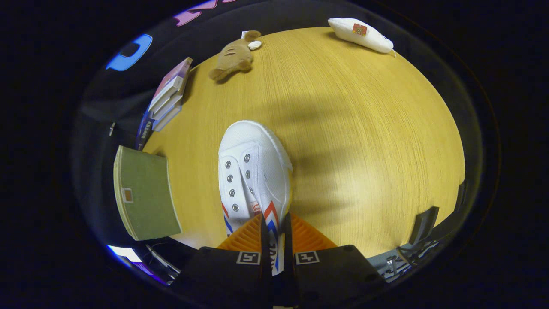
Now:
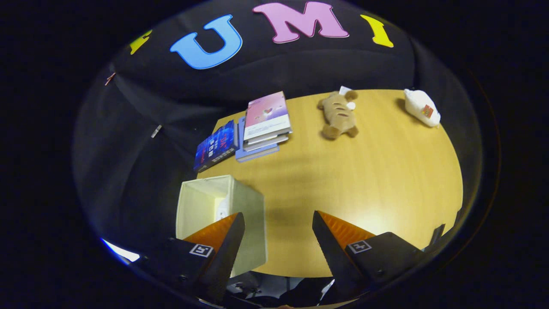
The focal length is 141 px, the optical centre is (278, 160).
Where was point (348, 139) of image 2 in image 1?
[242, 76]
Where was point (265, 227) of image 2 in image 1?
[170, 190]
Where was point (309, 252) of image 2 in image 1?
[204, 218]
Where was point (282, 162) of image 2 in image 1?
[181, 121]
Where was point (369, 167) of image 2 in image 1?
[257, 101]
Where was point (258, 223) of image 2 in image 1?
[160, 187]
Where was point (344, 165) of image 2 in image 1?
[227, 106]
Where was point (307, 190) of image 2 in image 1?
[193, 144]
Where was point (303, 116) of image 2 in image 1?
[207, 70]
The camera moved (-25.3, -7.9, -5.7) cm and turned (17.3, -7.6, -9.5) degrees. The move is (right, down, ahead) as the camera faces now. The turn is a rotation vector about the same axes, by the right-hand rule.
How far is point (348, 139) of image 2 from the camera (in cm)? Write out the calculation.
Match in image 1: (242, 76)
Lens distortion: too large to triangulate
Depth by eye: about 41.9 cm
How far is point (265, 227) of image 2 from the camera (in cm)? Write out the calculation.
Match in image 1: (170, 190)
Lens distortion: too large to triangulate
Depth by eye: about 37.8 cm
